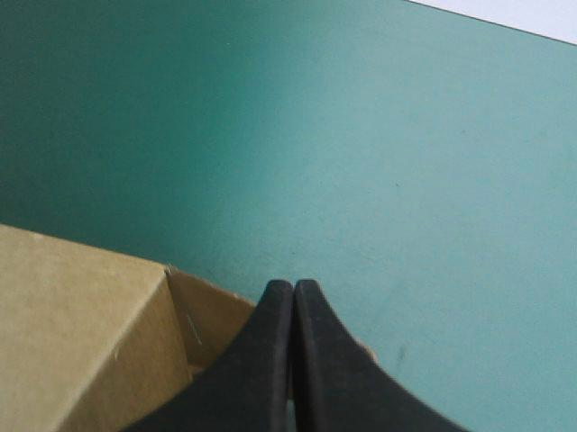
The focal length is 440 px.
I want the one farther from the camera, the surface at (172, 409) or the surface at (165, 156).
The surface at (165, 156) is further.

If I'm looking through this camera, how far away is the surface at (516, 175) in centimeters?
It's 41.4 cm away.

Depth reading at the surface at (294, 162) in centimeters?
I'd estimate 42.9 cm.

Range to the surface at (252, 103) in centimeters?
45.2 cm, roughly.

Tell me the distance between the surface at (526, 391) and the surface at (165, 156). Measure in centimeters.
I'd say 37.1 cm.

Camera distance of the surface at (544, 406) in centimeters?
35.0 cm or so.

